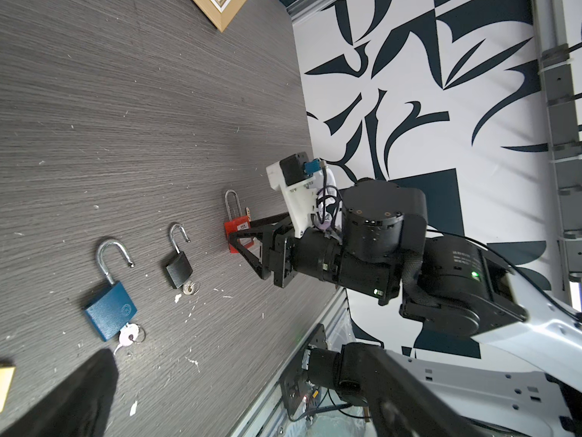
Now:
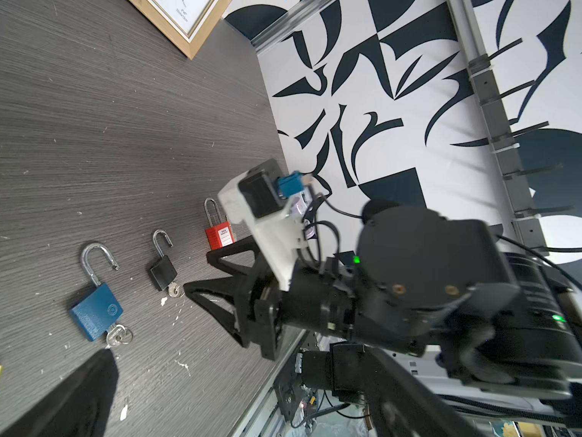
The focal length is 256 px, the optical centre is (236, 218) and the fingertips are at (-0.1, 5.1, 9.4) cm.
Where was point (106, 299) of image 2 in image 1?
[121, 297]
